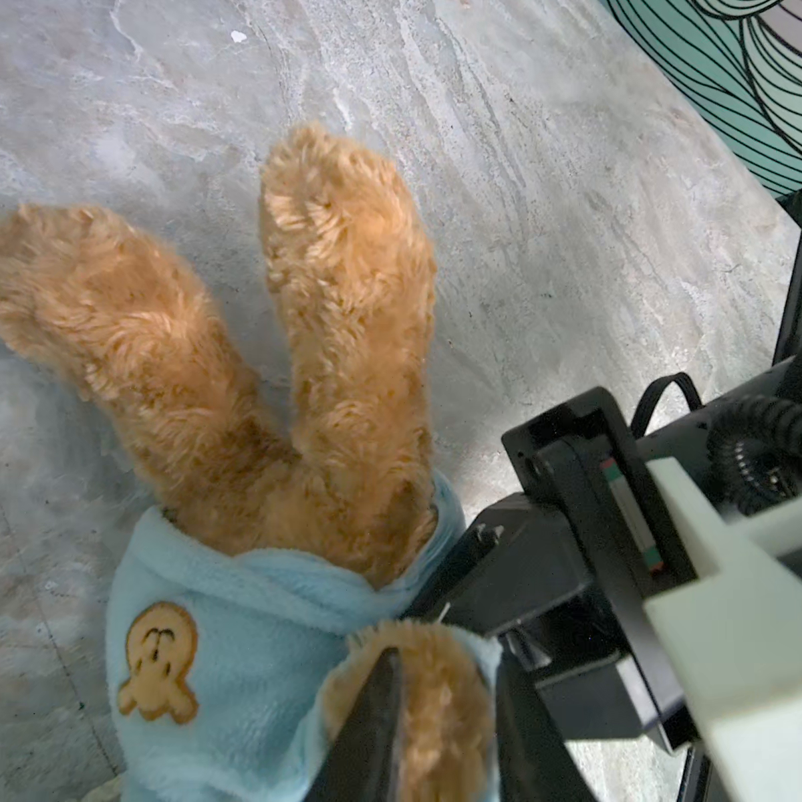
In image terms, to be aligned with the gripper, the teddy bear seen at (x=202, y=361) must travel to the right.
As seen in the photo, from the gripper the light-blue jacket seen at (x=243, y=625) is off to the left.
